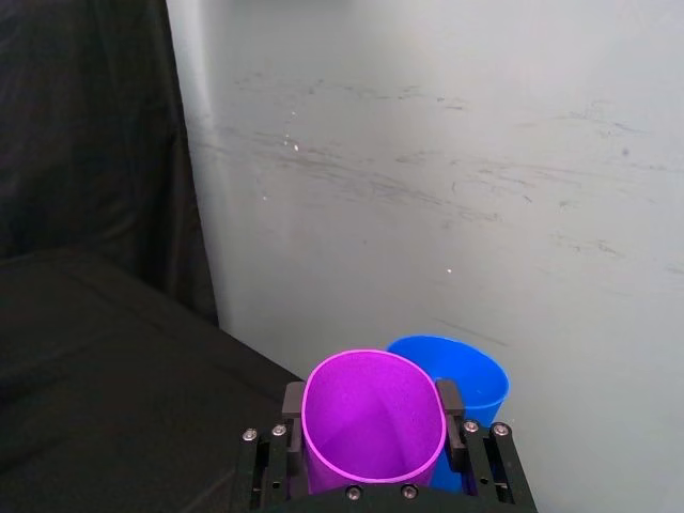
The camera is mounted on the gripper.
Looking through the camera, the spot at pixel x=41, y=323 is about 53.6 cm away.
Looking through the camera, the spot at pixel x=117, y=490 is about 33.2 cm away.
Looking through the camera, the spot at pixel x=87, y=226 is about 74.2 cm away.
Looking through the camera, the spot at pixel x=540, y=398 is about 61.8 cm away.
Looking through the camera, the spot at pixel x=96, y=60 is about 68.0 cm away.
